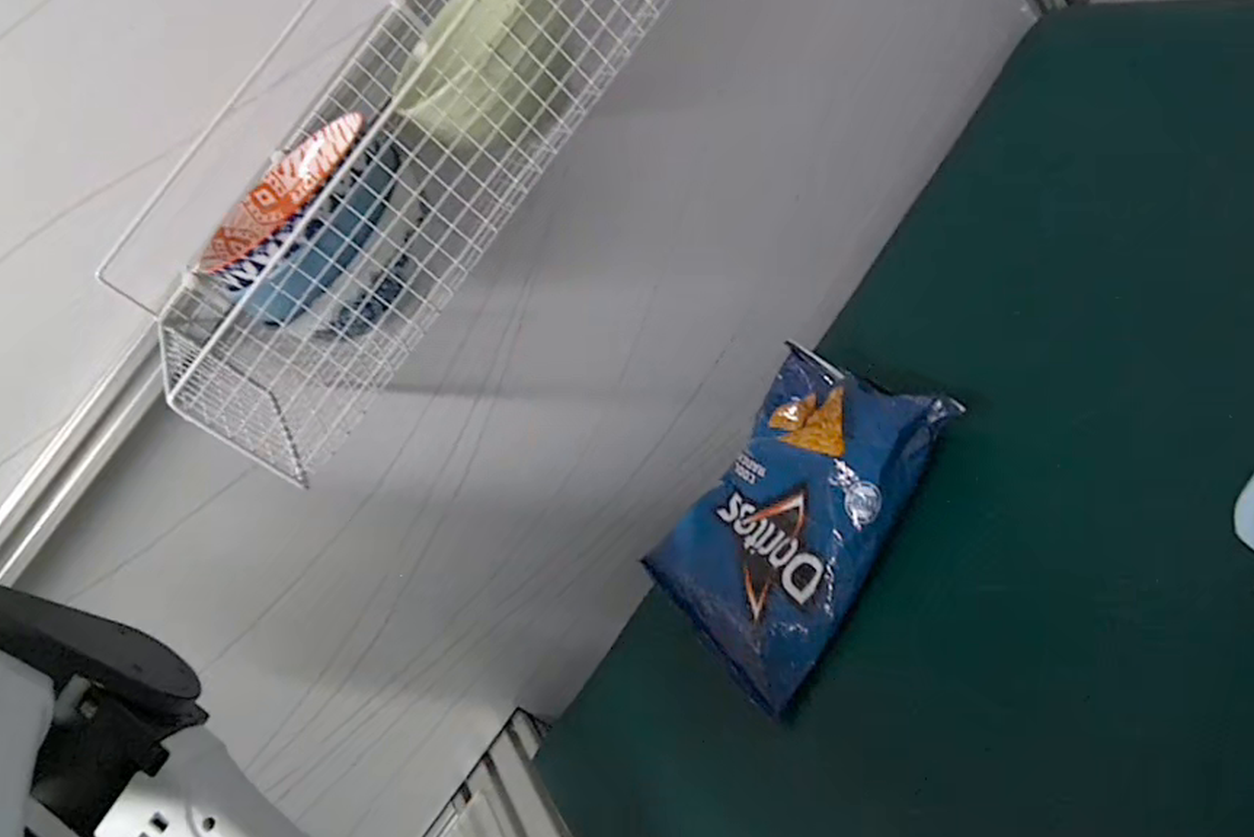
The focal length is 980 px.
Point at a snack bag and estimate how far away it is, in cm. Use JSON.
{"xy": [763, 558], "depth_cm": 67.0}
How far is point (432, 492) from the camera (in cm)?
74.3
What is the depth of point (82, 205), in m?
0.599
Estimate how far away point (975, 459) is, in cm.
63.4
